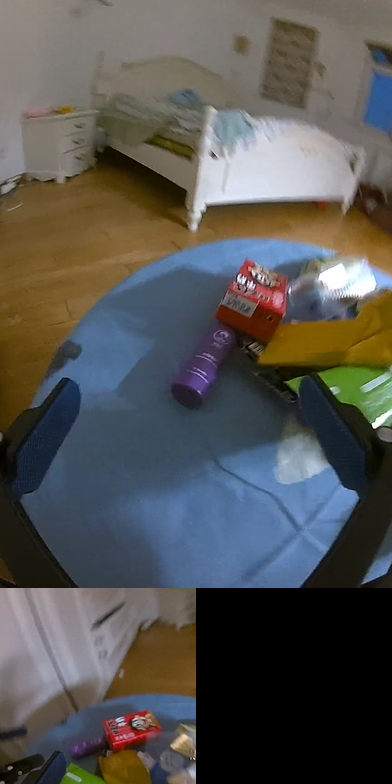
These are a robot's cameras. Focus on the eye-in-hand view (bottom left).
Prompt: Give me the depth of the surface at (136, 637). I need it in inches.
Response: 89.1 in

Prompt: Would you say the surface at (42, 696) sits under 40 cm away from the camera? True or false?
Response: false

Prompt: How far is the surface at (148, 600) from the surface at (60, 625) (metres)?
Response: 2.026 m

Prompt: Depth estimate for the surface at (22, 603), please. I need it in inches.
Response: 22.3 in

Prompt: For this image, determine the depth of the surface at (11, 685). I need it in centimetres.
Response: 56.0 cm

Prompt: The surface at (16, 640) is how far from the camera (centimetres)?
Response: 57.1 cm

